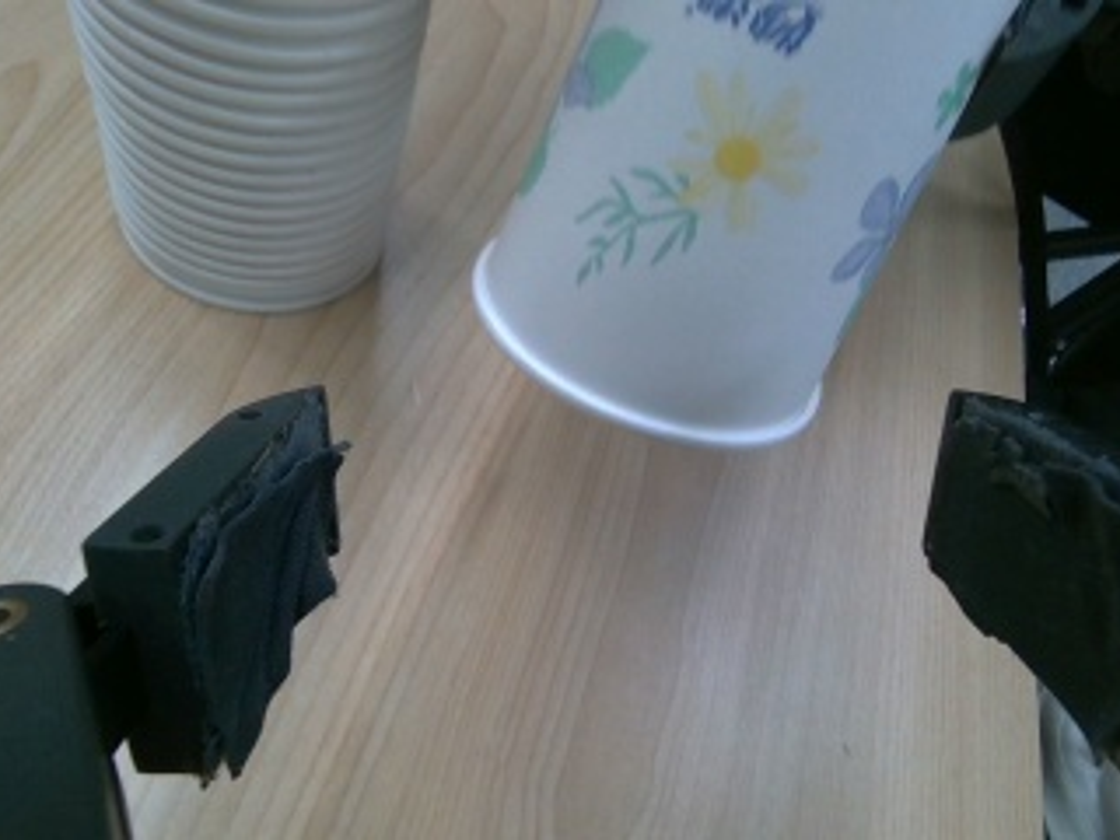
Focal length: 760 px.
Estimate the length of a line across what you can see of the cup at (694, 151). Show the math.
True size: about 5.2 cm
Opposite edges: (565, 88), (888, 248)
Size in pixels = sqrt((888 - 565)^2 + (248 - 88)^2) = 360 px
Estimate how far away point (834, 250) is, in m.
0.107
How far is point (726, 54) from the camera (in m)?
0.093
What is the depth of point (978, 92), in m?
0.109
